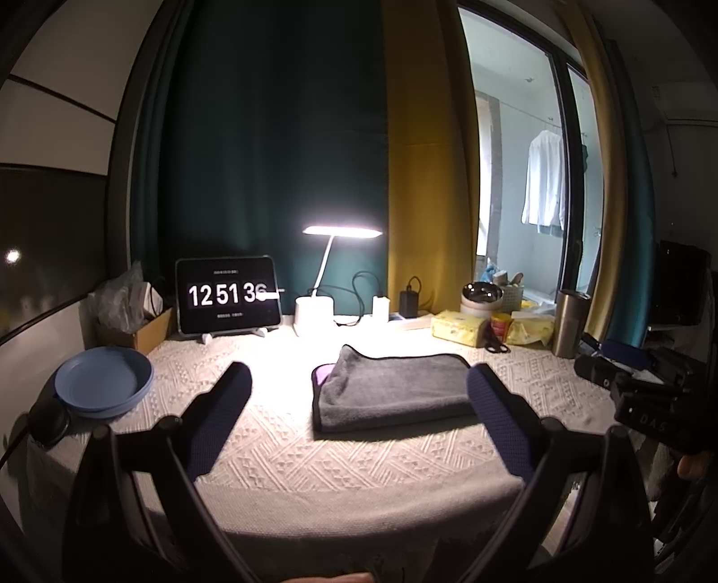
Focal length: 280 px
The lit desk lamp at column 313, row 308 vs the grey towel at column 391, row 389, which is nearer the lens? The grey towel
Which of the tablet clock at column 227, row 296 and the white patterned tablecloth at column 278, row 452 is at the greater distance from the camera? The tablet clock
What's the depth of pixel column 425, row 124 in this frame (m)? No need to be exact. 0.62 meters
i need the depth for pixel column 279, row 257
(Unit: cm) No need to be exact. 68 centimeters
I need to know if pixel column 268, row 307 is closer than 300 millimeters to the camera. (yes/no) No
